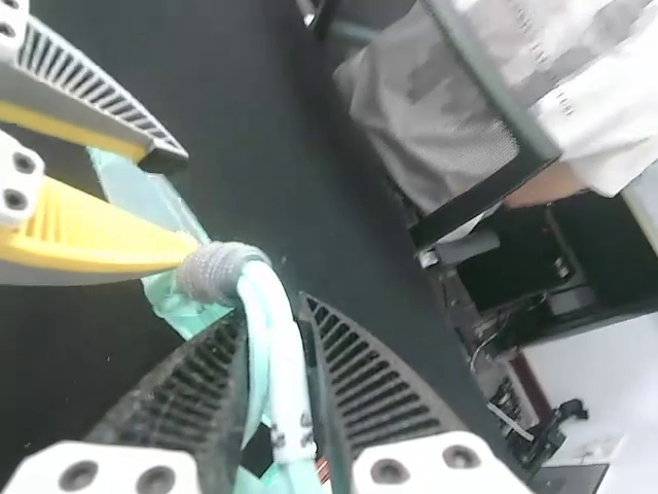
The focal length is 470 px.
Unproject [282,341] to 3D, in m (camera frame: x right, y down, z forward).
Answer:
(-0.010, 0.024, 0.110)

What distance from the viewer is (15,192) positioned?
0.111 meters

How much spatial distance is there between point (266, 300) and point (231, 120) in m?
0.422

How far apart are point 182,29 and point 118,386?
15.63 inches

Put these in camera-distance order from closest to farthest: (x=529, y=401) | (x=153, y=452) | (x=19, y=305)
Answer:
(x=153, y=452) < (x=19, y=305) < (x=529, y=401)

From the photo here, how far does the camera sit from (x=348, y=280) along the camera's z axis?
0.491 metres

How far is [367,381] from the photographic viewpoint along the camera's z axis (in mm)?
96

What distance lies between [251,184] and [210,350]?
0.382 meters

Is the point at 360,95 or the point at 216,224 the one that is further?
the point at 360,95

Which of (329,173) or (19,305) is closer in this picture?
(19,305)

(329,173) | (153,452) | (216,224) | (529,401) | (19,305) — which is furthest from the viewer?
(529,401)

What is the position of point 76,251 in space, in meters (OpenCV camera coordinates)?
(-0.066, 0.003, 0.126)

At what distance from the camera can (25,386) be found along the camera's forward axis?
0.289 meters

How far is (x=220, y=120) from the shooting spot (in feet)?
1.624

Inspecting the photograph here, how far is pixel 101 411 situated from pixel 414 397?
281 mm

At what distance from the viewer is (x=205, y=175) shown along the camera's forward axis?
447mm

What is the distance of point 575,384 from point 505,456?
1.366 m

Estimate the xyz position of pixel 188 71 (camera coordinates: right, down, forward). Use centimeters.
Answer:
(-14.4, -18.1, 50.2)

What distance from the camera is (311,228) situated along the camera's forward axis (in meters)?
0.495

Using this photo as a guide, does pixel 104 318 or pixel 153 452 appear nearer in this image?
pixel 153 452

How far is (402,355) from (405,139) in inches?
12.28

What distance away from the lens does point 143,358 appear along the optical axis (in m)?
0.336

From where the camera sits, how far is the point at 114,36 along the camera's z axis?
0.464 metres
